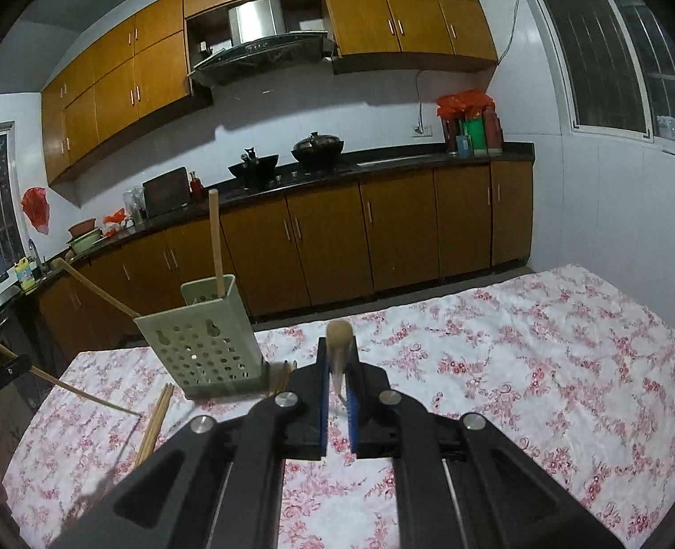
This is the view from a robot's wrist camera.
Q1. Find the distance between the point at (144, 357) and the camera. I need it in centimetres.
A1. 42.1 cm

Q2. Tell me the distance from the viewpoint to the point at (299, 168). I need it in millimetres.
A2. 1778 mm

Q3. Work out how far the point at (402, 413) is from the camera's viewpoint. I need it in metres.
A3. 0.068 m

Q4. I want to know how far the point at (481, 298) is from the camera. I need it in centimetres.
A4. 43.6 cm

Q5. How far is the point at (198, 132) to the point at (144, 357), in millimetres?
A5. 1862 mm

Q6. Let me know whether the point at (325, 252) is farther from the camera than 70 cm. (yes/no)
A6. Yes

